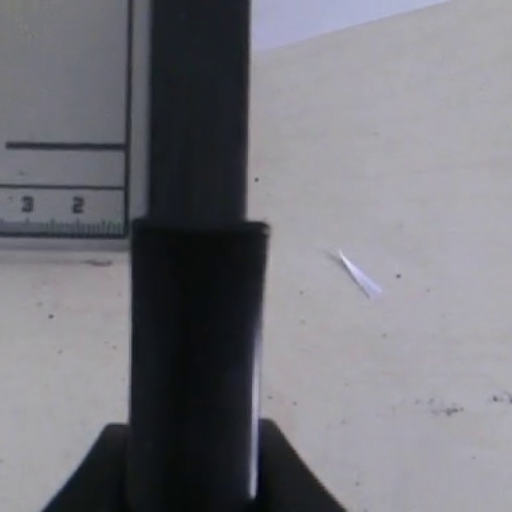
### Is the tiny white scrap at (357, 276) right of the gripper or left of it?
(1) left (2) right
(2)

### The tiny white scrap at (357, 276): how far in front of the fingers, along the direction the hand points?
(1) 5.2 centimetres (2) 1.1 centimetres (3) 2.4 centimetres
(1)

